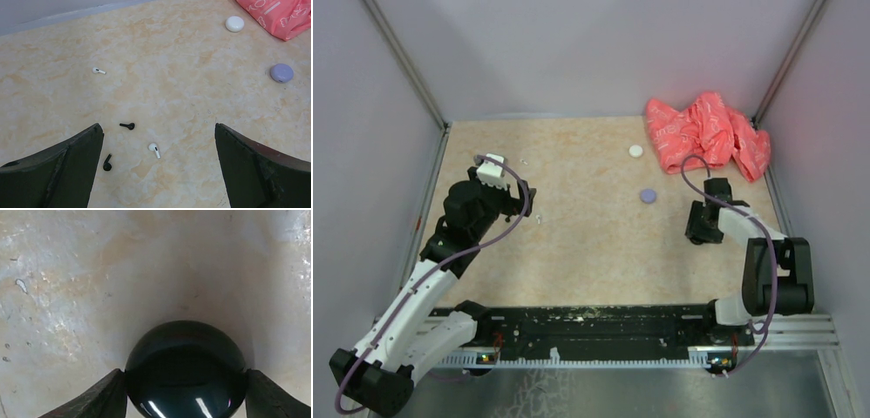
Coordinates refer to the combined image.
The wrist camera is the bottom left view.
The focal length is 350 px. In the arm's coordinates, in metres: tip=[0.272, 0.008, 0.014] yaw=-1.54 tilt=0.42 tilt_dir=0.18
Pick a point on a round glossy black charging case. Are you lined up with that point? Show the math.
Round glossy black charging case: at (185, 376)
Spot straight below the gripper: (188, 375)
Gap right in the image ≈ 0.000 m
Gap up in the image ≈ 0.008 m
Image right, in the arm's axes = (cos(yaw), sin(yaw)) = (cos(-1.54), sin(-1.54)) = (0.031, -1.000)
Image up, in the arm's axes = (-sin(yaw), cos(yaw)) = (1.000, 0.031)
Move = gap right * image right + gap up * image up = 0.000 * (0.031, -1.000) + 0.008 * (1.000, 0.031) = (0.008, 0.000) m
New position = tip + move = (0.272, 0.008) + (0.008, 0.000) = (0.280, 0.008) m
Distance to move = sqrt(0.008^2 + 0.000^2) = 0.008 m
Lined up (within 0.02 m)? 0.008 < 0.02, so yes
